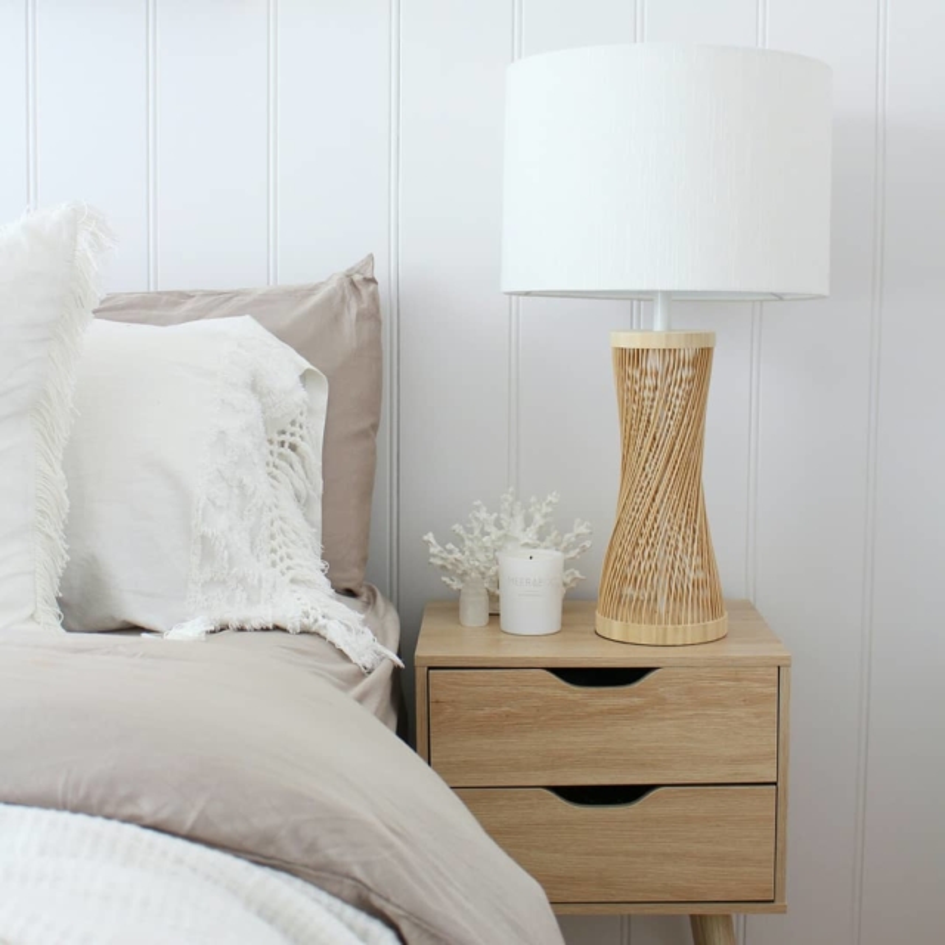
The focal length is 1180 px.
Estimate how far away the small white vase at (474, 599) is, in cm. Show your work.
Opposite edges: (474, 577), (474, 628)
Physical size ≈ 7.1 cm
Apparent size = 628 − 577 = 51 px
Distance from the camera = focal length × physical size / apparent size = 1180 × 7.1 / 51 = 164.3 cm
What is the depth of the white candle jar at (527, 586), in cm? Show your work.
Opposite edges: (531, 548), (531, 636)
Physical size ≈ 11.7 cm
Apparent size = 636 − 548 = 88 px
Distance from the camera = focal length × physical size / apparent size = 1180 × 11.7 / 88 = 156.9 cm
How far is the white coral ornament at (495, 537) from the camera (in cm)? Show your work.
Opposite edges: (425, 544), (591, 533)
Physical size ≈ 23.7 cm
Apparent size = √((591 − 425)² + (544 − 533)²) = 166 px
Distance from the camera = focal length × physical size / apparent size = 1180 × 23.7 / 166 = 168.5 cm
